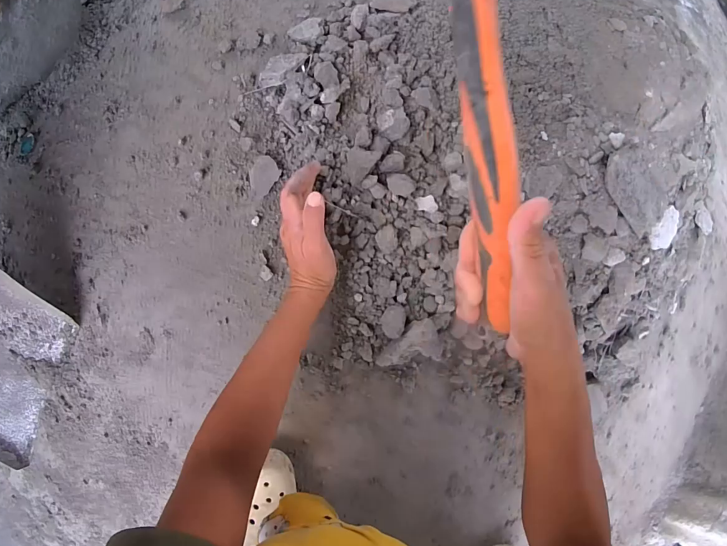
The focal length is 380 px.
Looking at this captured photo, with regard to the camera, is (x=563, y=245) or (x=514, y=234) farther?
(x=563, y=245)

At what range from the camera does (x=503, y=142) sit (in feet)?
0.588

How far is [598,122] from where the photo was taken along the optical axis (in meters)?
0.422

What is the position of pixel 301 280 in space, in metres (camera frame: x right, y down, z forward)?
(-0.064, 0.008, 0.387)

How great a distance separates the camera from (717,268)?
77.4cm

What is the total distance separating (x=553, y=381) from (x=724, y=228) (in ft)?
3.878

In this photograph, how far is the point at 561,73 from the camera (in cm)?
42.7

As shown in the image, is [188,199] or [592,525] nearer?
[592,525]

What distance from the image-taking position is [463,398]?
0.508 m

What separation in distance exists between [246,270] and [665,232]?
1.945 feet

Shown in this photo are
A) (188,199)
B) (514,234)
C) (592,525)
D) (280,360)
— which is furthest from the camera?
(188,199)

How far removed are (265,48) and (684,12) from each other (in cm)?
186.2

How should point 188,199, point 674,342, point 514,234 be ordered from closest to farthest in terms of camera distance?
point 514,234 < point 188,199 < point 674,342

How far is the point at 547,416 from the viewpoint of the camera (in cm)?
22.7

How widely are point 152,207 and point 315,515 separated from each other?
35.9 centimetres

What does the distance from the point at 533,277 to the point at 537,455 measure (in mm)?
149

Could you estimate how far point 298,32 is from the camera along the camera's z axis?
445 millimetres

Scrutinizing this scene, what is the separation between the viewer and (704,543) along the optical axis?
19.74 inches

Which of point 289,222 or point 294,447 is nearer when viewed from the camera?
point 289,222

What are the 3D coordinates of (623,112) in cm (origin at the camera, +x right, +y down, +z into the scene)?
(34.9, -23.4, 41.1)

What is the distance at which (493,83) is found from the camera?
16.6 centimetres

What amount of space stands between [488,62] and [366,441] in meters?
0.441

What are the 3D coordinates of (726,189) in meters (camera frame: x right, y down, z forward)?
(1.228, -0.310, 0.855)
